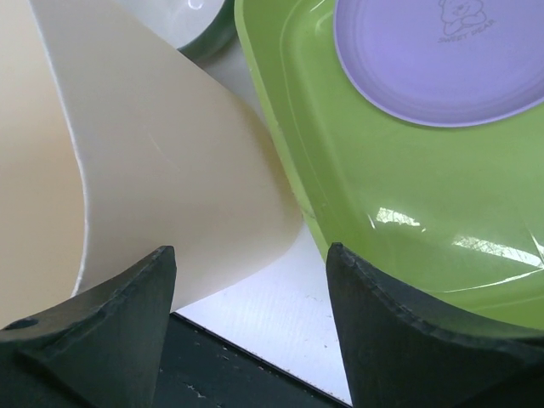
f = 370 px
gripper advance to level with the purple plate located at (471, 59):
205 millimeters
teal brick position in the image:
Teal brick not found
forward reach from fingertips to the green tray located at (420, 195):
127 millimeters
